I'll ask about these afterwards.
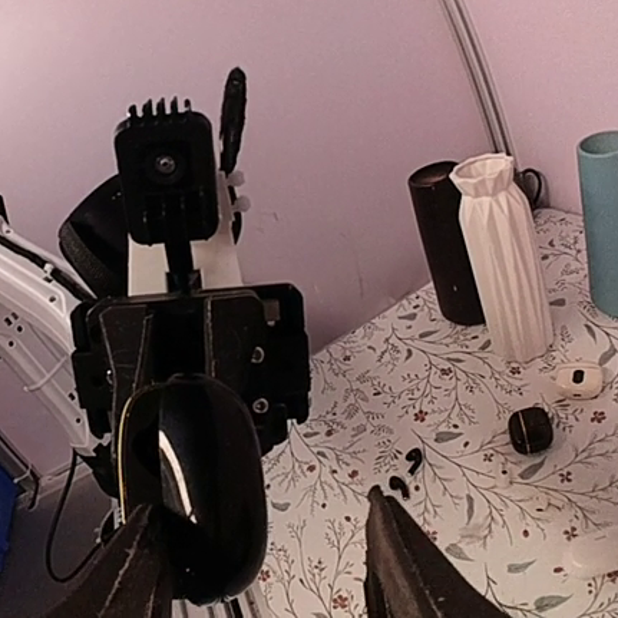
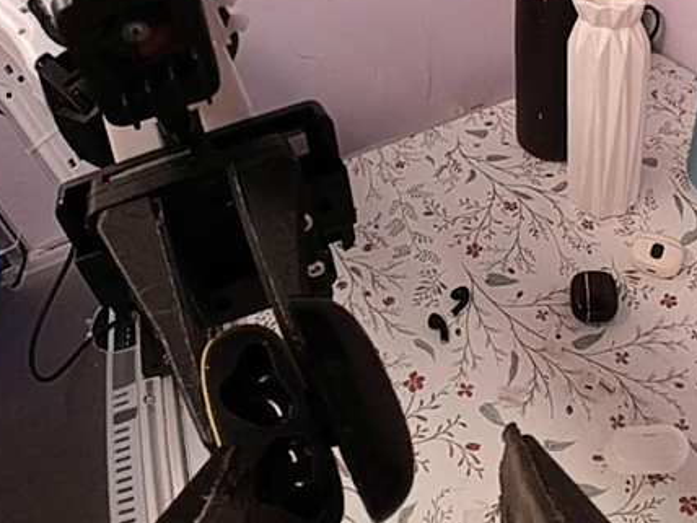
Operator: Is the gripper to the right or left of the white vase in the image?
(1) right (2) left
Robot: (2)
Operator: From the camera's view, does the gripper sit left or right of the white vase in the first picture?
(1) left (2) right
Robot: (1)
